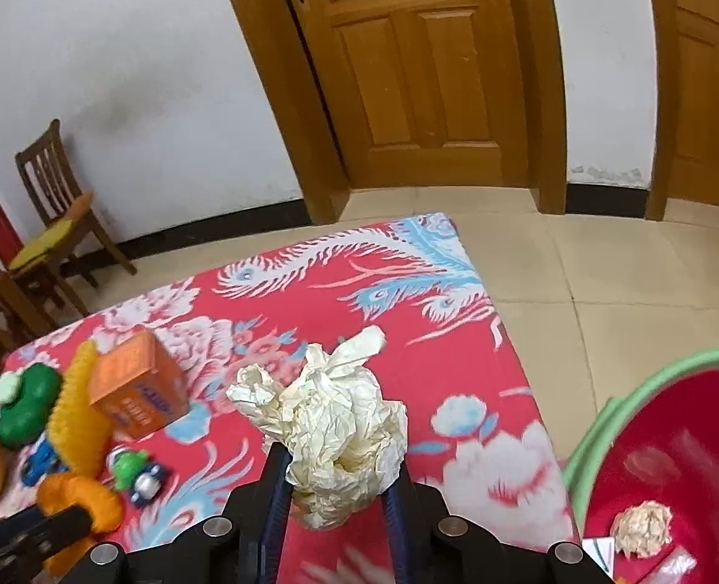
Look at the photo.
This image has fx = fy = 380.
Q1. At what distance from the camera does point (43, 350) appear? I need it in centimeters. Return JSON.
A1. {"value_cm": 33.6}

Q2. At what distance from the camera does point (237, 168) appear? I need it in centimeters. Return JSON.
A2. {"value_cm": 142.3}

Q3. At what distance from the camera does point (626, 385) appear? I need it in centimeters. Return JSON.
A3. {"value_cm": 72.0}

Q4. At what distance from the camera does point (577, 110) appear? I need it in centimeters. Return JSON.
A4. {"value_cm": 100.4}

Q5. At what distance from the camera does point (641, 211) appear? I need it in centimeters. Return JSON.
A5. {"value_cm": 114.3}

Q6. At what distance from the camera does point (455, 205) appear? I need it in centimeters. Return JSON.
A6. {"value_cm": 142.9}

